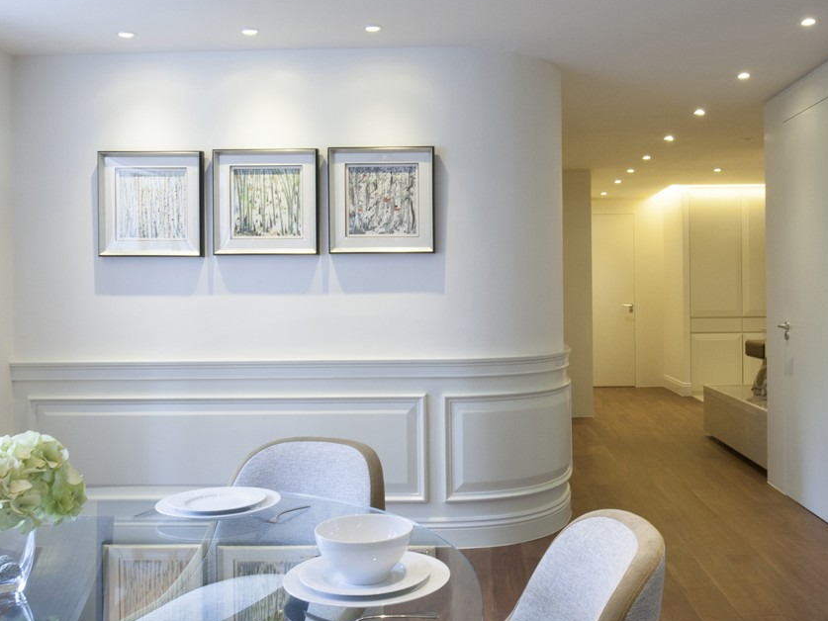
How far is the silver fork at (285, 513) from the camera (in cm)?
194.2
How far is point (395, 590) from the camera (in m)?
1.363
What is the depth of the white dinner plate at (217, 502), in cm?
197.9
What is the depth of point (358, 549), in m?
1.369
